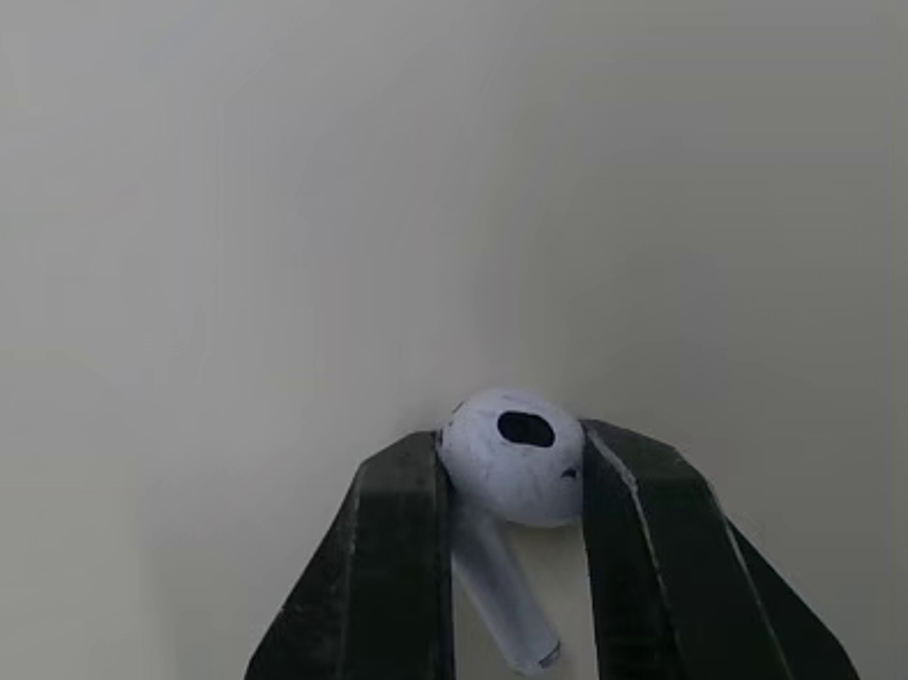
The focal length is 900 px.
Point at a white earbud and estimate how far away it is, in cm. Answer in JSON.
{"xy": [508, 443], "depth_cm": 9.1}
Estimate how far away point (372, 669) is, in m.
0.064
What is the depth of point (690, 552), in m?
0.070
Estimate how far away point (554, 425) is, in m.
0.092
